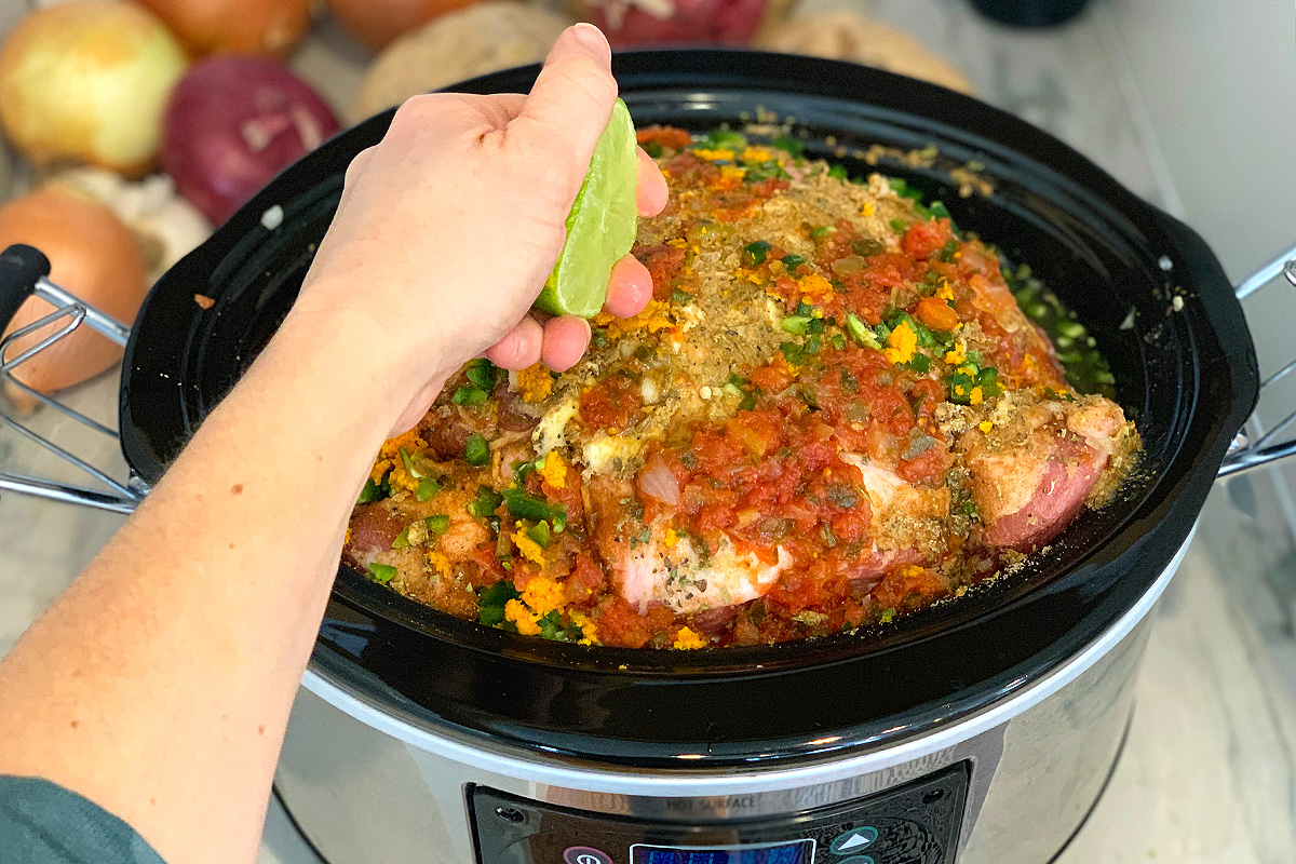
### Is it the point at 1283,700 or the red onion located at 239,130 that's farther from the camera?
Farther: the red onion located at 239,130

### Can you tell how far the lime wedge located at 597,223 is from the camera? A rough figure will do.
Close to 0.45 m.

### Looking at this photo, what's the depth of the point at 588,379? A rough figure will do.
Depth: 0.48 m.

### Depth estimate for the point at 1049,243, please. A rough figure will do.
The camera is 0.56 m from the point at 1049,243.

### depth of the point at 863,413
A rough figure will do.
About 0.47 m from the camera.

